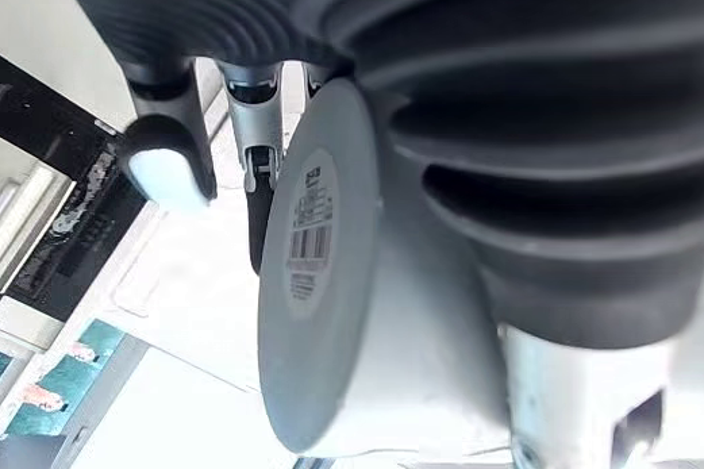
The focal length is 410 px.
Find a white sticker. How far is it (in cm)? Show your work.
Location: (310, 242)
Edge pixels: (301, 317), (321, 149)
Span in pixels = √((321 − 301)² + (317 − 149)²) = 169 px
Real span ≈ 4.0 cm
Depth = focal length × real span ÷ span in pixels = 410 × 4.0 ÷ 169 = 9.7 cm
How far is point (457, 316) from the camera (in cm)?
7.6
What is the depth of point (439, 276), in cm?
7.6
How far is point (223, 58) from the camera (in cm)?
9.3
